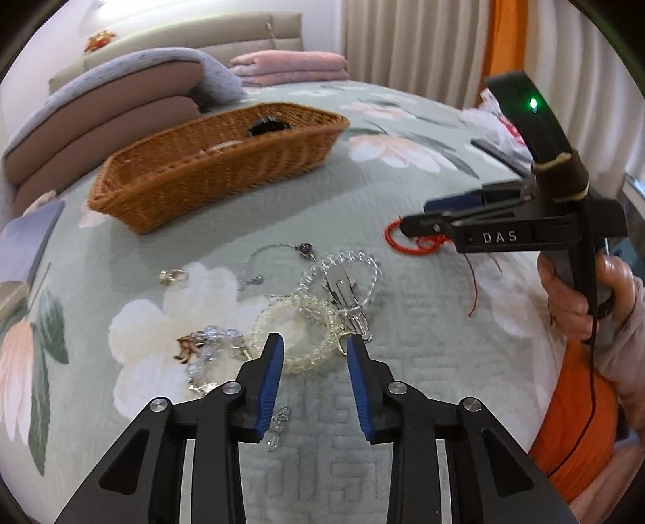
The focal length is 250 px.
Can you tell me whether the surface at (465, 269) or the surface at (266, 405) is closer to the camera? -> the surface at (266, 405)
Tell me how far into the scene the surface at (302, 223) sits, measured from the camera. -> 20.8 centimetres
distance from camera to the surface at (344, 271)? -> 17.2 centimetres
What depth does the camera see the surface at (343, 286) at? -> 16.3 centimetres
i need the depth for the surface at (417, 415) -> 6.4 centimetres
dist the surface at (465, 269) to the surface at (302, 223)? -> 14.3 centimetres
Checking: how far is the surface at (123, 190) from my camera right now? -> 14.2 centimetres
